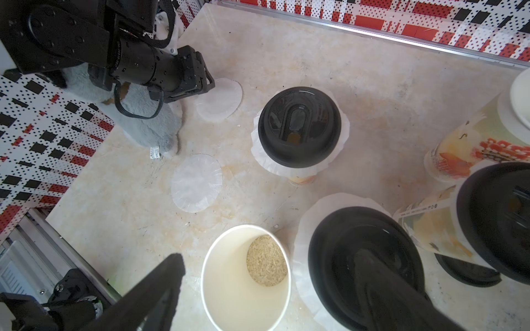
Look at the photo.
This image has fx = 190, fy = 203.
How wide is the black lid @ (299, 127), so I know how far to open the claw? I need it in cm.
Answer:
~8.7cm
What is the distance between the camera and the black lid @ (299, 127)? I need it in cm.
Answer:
~19.3cm
